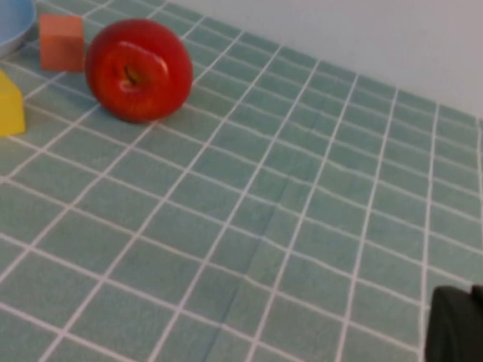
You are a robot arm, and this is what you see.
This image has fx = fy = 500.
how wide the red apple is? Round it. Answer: ~3 in
